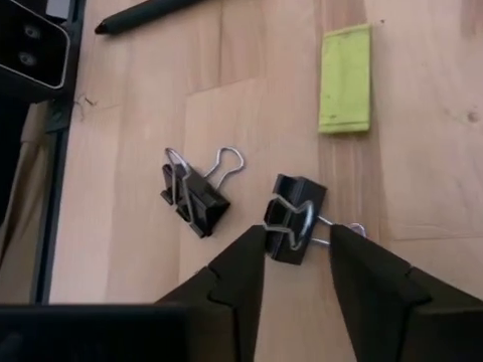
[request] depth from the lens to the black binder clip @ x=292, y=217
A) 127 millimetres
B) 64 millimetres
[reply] A
